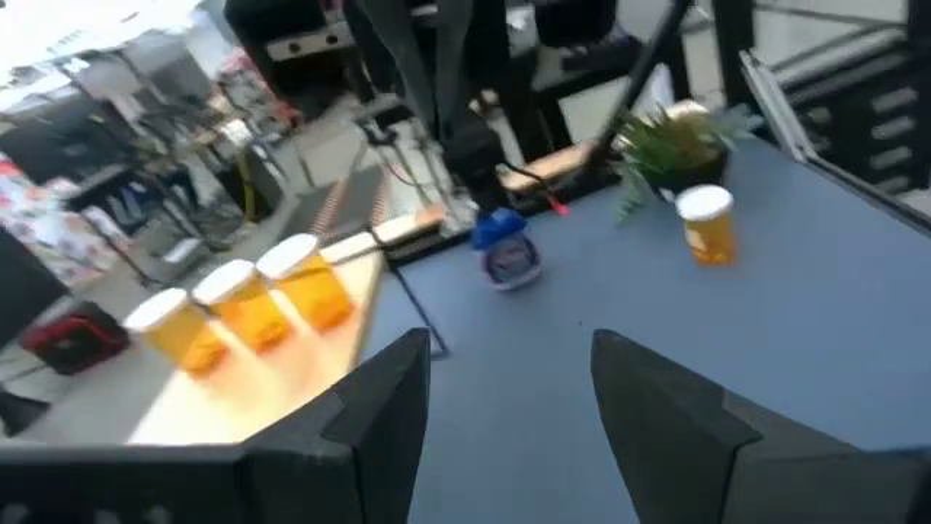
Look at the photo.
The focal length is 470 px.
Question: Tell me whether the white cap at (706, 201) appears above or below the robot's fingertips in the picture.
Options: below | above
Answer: above

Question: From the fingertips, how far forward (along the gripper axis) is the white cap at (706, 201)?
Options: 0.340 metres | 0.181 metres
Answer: 0.340 metres

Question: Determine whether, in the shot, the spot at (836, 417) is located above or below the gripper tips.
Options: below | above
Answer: below

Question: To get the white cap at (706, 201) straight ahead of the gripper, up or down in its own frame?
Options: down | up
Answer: down

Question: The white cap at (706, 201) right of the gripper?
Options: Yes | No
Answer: Yes

